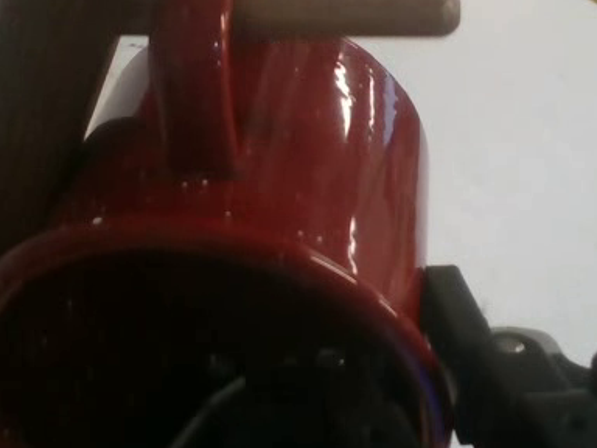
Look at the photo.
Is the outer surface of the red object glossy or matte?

Glossy

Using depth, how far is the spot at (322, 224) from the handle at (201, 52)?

33 mm

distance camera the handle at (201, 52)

134 mm

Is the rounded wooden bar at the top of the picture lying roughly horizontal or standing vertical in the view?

Roughly horizontal

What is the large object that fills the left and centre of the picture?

A red mug

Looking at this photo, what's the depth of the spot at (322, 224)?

147 mm

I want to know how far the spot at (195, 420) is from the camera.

128 mm

